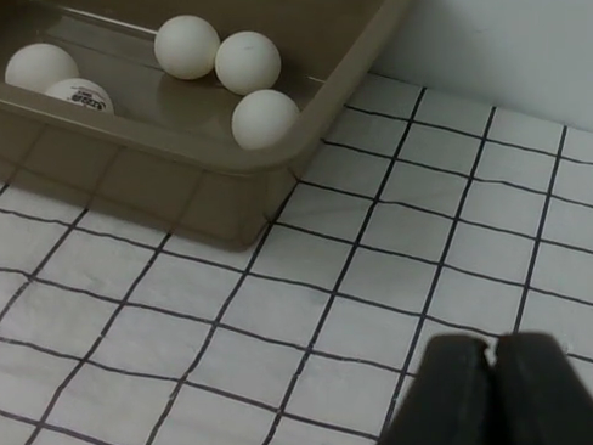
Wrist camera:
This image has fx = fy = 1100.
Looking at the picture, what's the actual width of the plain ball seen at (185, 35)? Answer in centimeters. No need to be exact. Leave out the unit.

4

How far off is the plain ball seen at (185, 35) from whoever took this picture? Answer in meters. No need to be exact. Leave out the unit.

0.69

